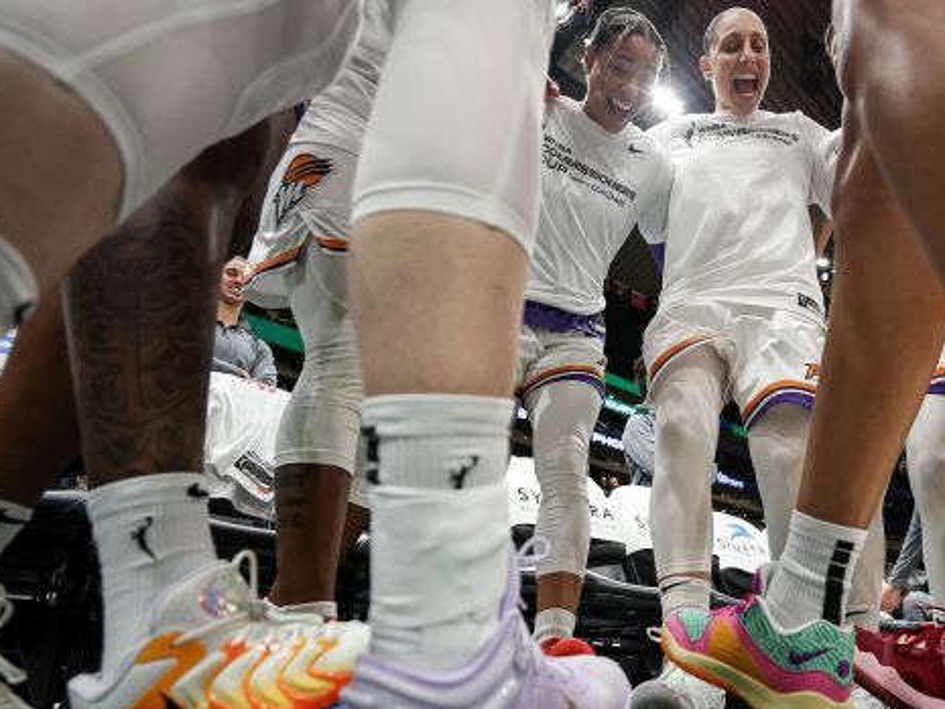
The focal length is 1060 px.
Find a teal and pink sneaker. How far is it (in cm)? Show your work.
Position in the image: (769, 663)
Endpoints: (663, 622), (848, 695)
Span in pixels = √((848 − 663)² + (695 − 622)²) = 199 px
Real span ≈ 21.0 cm
Distance from the camera = focal length × real span ÷ span in pixels = 1060 × 21.0 ÷ 199 = 111.9 cm
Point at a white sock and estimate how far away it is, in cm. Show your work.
Position in the image: (437, 525)
Endpoints: (431, 671), (442, 395)
Span in pixels = √((442 − 431)² + (671 − 395)²) = 276 px
Real span ≈ 17.9 cm
Distance from the camera = focal length × real span ÷ span in pixels = 1060 × 17.9 ÷ 276 = 68.7 cm
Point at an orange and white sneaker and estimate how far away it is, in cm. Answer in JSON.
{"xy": [208, 697], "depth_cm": 80.9}
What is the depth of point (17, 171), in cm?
58.6
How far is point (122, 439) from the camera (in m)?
0.884
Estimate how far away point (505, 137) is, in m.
0.729
